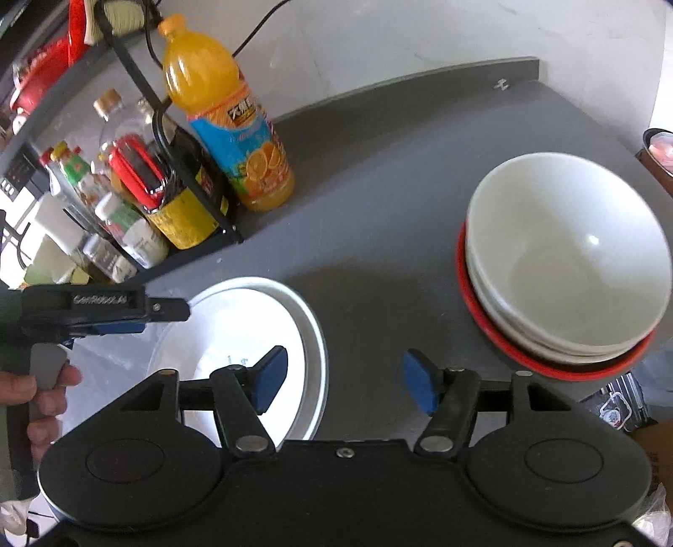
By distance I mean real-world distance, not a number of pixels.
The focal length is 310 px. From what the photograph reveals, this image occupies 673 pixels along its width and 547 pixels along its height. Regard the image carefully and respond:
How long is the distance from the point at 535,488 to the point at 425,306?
249mm

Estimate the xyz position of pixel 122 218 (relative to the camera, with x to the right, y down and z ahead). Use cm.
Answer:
(-32.2, -8.3, 36.0)

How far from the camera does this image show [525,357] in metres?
0.155

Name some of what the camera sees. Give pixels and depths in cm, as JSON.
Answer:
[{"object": "red-rimmed black bowl", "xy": [546, 365], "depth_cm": 14.9}, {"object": "pale wall", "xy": [400, 37], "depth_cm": 39.2}, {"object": "white plate", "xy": [235, 319], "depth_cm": 30.2}]

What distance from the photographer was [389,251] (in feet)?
1.076

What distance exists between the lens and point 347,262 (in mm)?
336

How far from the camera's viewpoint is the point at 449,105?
44.9cm

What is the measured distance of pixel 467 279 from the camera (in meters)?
0.193

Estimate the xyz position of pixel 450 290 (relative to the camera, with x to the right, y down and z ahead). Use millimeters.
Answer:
(99, 13, 285)

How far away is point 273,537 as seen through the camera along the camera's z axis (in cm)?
3.3

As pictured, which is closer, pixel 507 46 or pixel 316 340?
pixel 316 340

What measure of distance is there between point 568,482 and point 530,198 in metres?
0.222

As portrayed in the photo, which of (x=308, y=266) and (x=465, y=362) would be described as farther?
(x=308, y=266)

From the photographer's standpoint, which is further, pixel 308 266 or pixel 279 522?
pixel 308 266

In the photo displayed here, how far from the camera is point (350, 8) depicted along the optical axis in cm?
34.3

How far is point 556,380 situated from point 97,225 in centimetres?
63.5

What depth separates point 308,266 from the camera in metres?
0.349

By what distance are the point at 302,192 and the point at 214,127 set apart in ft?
0.520
